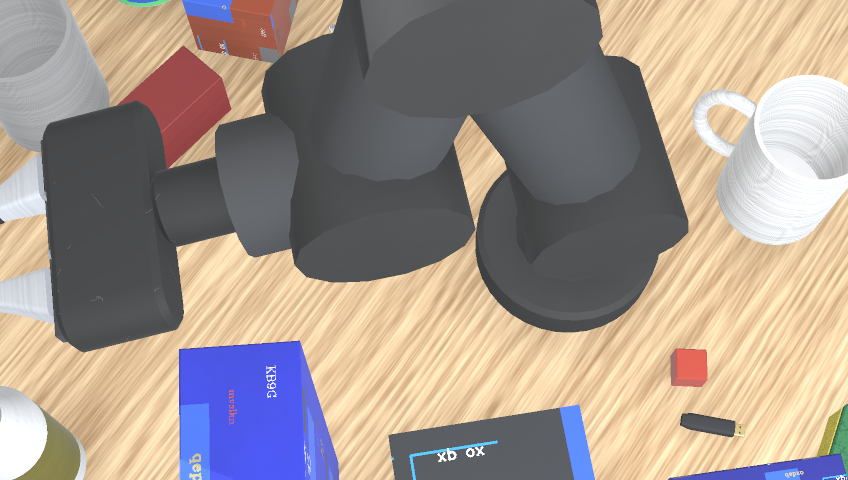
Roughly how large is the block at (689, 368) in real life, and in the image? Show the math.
True size ≈ 2.4 cm
Edge pixels: (689, 349), (689, 386)
Size in the image = 386 − 349 = 37 px
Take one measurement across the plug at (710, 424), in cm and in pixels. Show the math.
True size ≈ 4.2 cm
Edge pixels: (681, 419), (744, 431)
Size in the image = √((744 − 681)² + (431 − 419)²) = 64 px
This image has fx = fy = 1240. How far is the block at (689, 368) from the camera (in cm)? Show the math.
Depth = focal length × true size ÷ size in the image = 1240 × 2.4 ÷ 37 = 80.4 cm
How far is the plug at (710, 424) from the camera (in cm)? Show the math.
Depth = focal length × true size ÷ size in the image = 1240 × 4.2 ÷ 64 = 81.4 cm
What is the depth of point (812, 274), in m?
0.846
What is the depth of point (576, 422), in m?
0.786
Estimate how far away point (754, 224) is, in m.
0.835
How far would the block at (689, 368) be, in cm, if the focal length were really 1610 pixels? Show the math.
Depth = focal length × true size ÷ size in the image = 1610 × 2.4 ÷ 37 = 104.4 cm
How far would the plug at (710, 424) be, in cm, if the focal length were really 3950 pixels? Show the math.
Depth = focal length × true size ÷ size in the image = 3950 × 4.2 ÷ 64 = 259.2 cm
